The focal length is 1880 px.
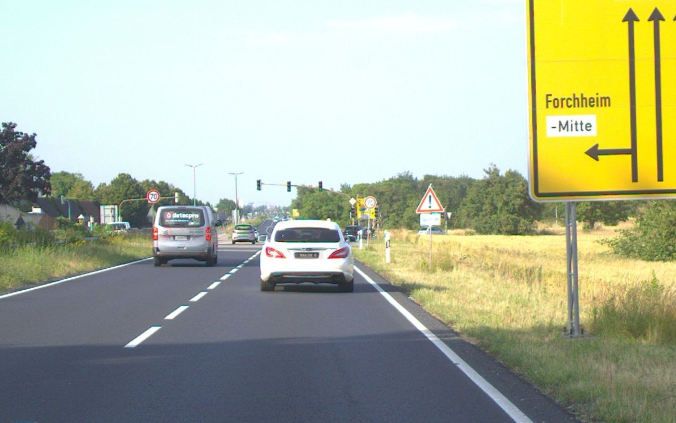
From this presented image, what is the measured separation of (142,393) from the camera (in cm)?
1572

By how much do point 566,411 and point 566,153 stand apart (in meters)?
9.70

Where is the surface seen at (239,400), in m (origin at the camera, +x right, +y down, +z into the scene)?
(-0.79, 1.52, 15.20)

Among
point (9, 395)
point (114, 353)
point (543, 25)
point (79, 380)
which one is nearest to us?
point (9, 395)

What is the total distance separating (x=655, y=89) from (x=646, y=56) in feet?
1.39

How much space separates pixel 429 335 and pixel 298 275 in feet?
42.5

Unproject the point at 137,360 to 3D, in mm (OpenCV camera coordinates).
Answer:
(-2042, 1515, 19162)

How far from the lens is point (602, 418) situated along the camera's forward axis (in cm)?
1406

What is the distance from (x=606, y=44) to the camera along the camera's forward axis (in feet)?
78.1

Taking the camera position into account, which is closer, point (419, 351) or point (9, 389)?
point (9, 389)

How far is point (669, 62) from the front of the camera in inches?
937

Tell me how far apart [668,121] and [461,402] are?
32.2ft

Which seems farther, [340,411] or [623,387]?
[623,387]

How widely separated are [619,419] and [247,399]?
3.24 m

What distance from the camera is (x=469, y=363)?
62.0ft

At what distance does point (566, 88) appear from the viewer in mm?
23798

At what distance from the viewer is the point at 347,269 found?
36.0m

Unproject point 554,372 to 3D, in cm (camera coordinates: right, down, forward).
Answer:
(198, 146, 1716)

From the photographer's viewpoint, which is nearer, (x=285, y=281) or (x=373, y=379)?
(x=373, y=379)

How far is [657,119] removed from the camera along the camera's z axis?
78.2ft

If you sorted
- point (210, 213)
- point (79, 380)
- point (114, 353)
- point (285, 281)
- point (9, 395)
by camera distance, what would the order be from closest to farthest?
point (9, 395), point (79, 380), point (114, 353), point (285, 281), point (210, 213)

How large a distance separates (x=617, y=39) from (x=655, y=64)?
1.87 feet

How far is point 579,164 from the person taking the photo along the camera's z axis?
23.8 metres
